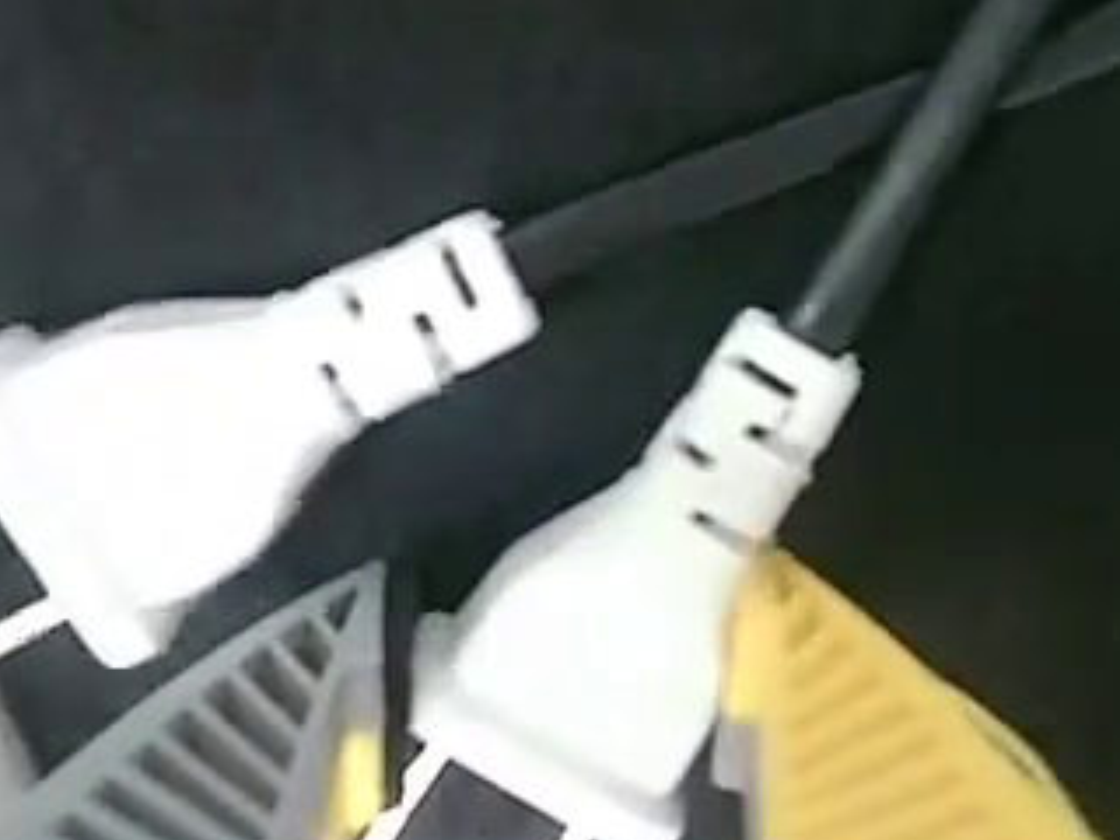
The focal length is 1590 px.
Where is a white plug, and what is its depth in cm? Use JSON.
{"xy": [572, 684], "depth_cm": 11.3}
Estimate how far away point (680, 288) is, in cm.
11.5
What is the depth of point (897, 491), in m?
0.118
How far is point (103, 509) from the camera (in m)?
0.111
